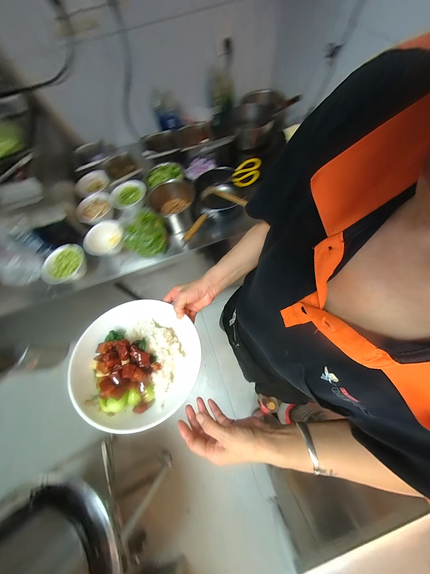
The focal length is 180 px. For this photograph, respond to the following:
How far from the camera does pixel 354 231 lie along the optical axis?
0.503 ft

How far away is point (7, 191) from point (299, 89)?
3.645ft

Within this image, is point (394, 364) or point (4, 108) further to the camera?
point (4, 108)

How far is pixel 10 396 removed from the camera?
1208 millimetres

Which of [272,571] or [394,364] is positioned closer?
[394,364]

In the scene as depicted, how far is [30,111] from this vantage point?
72.9 cm

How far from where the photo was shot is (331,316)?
0.177m

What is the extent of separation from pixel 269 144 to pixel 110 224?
2.461 ft

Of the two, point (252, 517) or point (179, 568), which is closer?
point (179, 568)

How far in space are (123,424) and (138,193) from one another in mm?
812

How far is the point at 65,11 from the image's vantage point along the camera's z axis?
0.536m

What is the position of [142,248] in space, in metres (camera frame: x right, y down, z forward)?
(-0.266, -0.140, 0.670)

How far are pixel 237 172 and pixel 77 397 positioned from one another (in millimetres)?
841

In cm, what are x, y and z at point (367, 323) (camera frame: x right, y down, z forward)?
(13.5, 3.2, 16.2)

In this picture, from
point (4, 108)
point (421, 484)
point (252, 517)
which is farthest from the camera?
point (252, 517)

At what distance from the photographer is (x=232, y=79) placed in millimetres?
850

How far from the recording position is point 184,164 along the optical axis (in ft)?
2.829

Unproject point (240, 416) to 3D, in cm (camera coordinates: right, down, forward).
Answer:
(16.3, 82.3, 116.8)

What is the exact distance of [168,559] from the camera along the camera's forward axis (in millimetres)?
946

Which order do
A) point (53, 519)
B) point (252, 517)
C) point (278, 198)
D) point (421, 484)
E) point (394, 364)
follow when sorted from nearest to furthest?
point (394, 364) → point (421, 484) → point (278, 198) → point (53, 519) → point (252, 517)

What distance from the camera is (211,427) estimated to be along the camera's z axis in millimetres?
283

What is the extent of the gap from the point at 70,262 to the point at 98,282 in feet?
0.399

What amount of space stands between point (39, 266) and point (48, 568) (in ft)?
3.135
